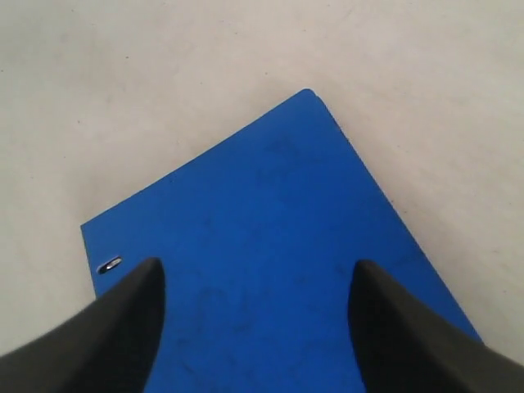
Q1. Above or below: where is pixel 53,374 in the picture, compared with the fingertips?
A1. below

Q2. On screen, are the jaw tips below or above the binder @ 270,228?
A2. below

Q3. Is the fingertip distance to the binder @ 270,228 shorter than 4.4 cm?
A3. nope

